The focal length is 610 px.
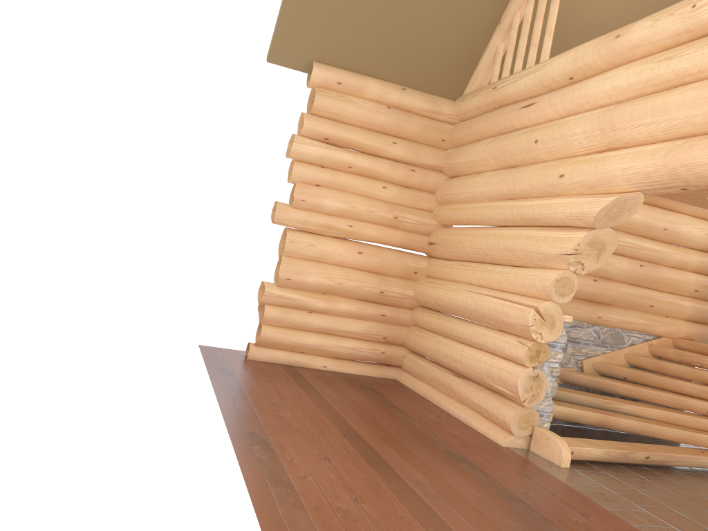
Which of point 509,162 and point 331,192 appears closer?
point 509,162

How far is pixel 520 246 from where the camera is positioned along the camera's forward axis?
23.3 feet

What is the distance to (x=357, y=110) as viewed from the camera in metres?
8.92

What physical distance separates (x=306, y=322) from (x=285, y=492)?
4866 millimetres

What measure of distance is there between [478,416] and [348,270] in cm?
299

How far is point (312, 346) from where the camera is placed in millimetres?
9011

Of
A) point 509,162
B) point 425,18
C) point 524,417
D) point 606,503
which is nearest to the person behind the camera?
point 606,503

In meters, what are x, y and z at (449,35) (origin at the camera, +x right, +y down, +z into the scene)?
(1.37, -3.29, 8.77)

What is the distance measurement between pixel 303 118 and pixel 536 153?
3518mm

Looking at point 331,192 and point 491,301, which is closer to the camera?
point 491,301

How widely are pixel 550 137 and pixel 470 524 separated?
4.34m

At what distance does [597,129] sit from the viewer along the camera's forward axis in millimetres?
6107

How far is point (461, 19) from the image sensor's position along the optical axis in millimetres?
8629

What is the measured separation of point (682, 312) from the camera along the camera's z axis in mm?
8669

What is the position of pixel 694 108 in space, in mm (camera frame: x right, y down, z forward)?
(2776, -1282, 4998)

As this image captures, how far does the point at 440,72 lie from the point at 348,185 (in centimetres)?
219

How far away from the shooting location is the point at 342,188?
9052 millimetres

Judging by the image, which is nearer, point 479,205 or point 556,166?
point 556,166

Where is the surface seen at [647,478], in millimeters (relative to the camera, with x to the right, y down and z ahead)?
(3062, 2218, 6396)

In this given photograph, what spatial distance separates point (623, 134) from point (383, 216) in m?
4.03

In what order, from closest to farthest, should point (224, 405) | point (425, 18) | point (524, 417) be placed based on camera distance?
point (224, 405) < point (524, 417) < point (425, 18)

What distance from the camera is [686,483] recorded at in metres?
6.47

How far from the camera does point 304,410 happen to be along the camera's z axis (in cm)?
651
